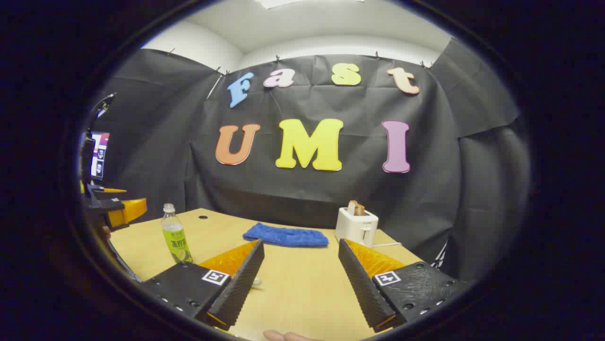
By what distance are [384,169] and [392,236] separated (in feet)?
1.352

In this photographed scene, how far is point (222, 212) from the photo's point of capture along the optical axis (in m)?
0.837

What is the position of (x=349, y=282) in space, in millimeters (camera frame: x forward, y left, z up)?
(303, -125, -342)

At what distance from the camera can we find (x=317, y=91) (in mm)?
822

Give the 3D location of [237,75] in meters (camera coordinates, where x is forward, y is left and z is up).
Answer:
(1.000, 0.600, 0.997)

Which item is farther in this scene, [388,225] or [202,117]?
[202,117]

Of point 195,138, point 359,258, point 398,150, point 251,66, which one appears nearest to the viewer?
point 359,258

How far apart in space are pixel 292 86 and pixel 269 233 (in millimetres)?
986

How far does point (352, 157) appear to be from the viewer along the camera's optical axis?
72.9 cm

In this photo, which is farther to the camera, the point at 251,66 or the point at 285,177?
the point at 251,66

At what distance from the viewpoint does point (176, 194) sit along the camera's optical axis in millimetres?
752

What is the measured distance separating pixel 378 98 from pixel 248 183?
3.065 feet

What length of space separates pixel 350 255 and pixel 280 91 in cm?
104.2

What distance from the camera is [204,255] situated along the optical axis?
1.138 feet

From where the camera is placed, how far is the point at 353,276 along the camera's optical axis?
0.086 meters

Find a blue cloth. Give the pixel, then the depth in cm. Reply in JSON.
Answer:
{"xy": [286, 235], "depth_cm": 60.6}

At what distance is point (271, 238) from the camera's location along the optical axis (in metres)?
0.552

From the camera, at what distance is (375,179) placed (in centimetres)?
68.5

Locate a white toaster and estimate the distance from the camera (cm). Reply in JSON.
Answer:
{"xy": [357, 226], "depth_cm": 48.3}
